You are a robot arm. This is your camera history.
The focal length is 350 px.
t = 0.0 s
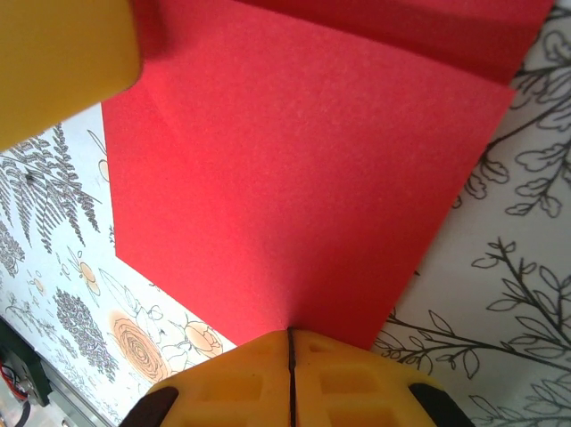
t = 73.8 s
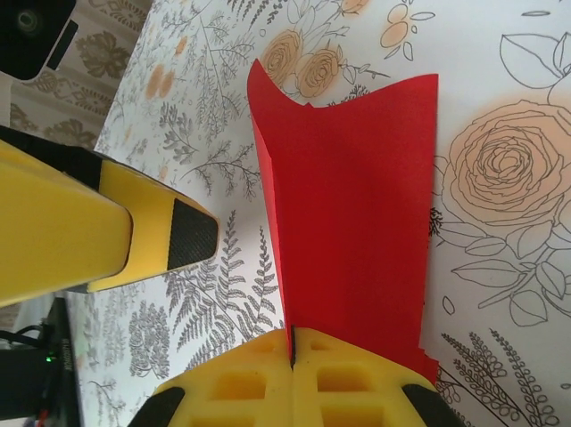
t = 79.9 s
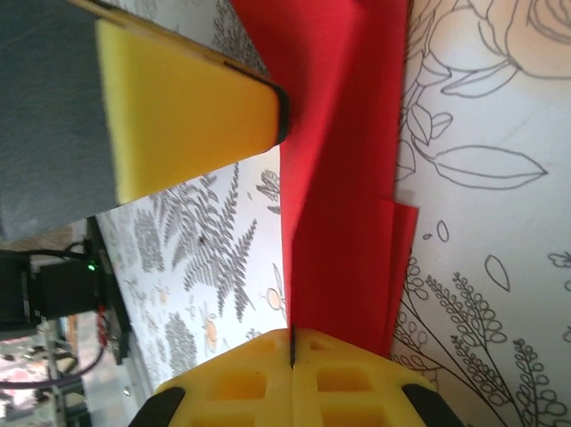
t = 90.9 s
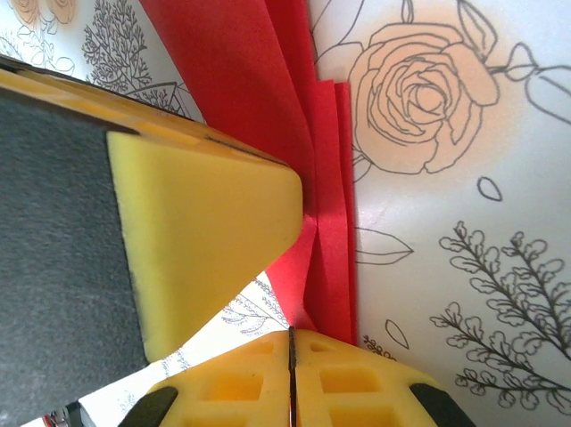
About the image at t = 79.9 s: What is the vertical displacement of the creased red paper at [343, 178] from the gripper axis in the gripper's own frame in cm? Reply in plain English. Just 4.2 cm up.
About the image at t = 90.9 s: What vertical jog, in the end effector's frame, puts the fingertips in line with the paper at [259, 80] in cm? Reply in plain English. Nudge it 6.6 cm up.
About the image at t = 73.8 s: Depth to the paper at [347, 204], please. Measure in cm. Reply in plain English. Maybe 13.1 cm.
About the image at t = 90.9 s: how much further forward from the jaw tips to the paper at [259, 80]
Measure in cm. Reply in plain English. 1.6 cm along the approach axis.
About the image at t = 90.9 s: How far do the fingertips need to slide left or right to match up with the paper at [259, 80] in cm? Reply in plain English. Maybe 0.8 cm to the left.
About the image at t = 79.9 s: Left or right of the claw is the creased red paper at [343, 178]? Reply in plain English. Right, I think.
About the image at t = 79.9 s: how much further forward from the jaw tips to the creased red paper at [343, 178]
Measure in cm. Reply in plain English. That'd be 1.5 cm.
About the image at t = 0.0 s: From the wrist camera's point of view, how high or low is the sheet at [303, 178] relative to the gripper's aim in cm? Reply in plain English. 4.9 cm up relative to the gripper axis.
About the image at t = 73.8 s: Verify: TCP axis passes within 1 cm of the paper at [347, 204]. No.
